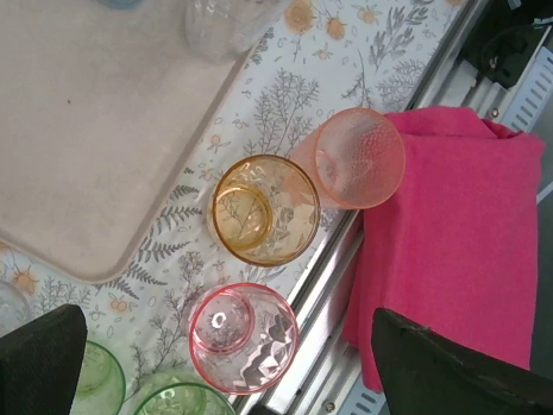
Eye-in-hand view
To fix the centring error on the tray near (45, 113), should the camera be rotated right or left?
left
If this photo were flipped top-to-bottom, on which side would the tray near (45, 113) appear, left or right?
left
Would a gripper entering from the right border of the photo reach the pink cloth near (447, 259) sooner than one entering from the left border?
yes
